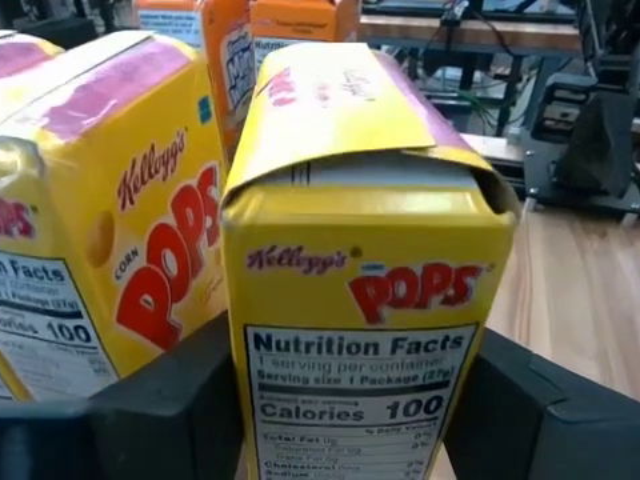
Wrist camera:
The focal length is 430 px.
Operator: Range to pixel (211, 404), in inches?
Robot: It's roughly 2.6 in from the lens.
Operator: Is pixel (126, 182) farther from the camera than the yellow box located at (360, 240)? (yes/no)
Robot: yes
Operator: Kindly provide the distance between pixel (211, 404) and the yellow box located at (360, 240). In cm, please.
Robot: ~3.4 cm
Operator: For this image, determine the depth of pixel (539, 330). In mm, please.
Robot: 389 mm or so.
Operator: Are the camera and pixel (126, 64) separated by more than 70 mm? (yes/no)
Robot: yes
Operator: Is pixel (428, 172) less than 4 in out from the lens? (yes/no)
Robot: yes
